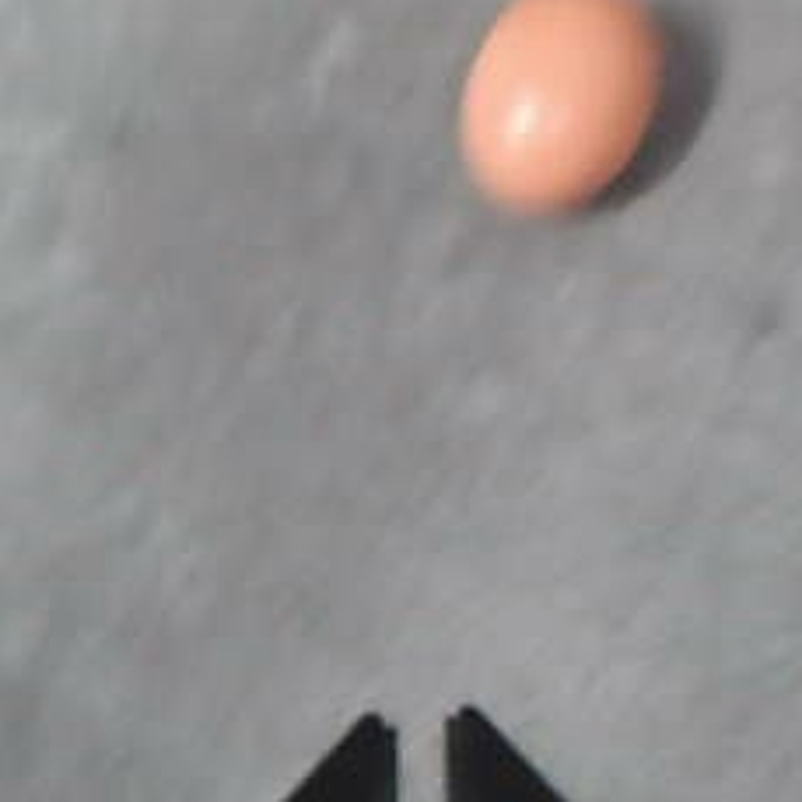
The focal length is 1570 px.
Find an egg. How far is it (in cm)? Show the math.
Position in the image: (562, 89)
Endpoints: (478, 52), (641, 134)
Apparent size = √((641 - 478)² + (134 - 52)²) = 182 px
Real size ≈ 4.3 cm
Distance = focal length · real size / apparent size = 1570 · 4.3 / 182 = 37.1 cm
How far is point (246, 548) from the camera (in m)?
0.373
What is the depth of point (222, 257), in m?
0.412
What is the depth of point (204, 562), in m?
0.376
